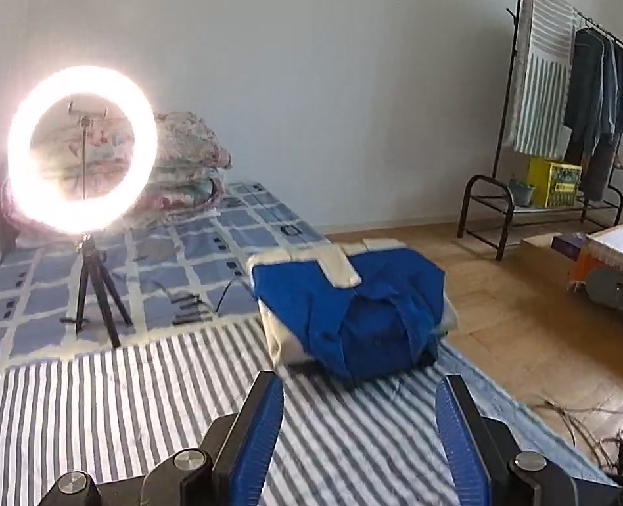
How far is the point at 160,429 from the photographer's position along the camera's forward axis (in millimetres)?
519

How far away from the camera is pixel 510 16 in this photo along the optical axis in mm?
1963

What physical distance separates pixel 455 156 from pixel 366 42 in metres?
0.901

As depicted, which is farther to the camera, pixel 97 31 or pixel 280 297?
pixel 97 31

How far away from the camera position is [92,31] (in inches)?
49.32

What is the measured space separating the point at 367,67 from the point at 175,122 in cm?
108.6

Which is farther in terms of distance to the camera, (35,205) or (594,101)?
(594,101)

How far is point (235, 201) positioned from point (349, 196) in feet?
2.499

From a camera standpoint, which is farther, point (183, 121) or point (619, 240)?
point (619, 240)

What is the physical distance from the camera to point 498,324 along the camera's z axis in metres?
1.357

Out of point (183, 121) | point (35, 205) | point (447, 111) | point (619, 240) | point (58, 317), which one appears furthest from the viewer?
point (447, 111)

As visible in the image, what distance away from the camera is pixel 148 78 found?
1439mm

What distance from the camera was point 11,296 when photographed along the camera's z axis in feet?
2.674

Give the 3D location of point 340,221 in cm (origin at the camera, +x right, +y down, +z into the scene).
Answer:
(14.8, -16.7, 209.8)

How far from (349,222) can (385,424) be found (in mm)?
1649

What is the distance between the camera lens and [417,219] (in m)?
2.333

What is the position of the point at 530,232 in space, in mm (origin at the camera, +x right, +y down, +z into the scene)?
(1320, -144, 2183)

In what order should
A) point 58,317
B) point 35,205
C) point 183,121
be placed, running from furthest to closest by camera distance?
point 183,121, point 58,317, point 35,205

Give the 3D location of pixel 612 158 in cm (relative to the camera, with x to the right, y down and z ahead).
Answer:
(202.5, -70.2, 213.9)

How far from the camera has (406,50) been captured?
1854 millimetres

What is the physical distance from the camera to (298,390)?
23.54 inches

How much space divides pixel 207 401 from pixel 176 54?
55.64 inches

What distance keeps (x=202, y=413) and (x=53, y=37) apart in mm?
1539
